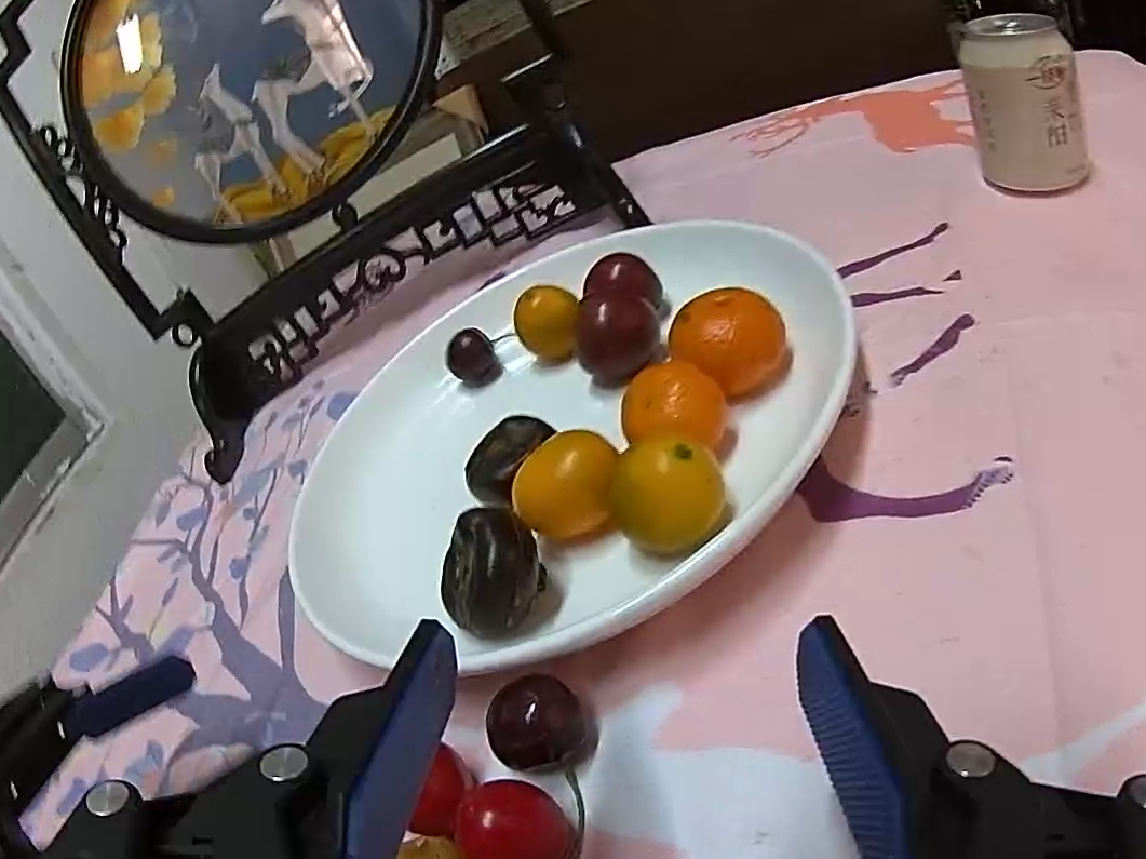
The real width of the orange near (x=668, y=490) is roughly 3.5 centimetres.
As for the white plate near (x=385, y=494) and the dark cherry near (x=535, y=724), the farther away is the white plate.
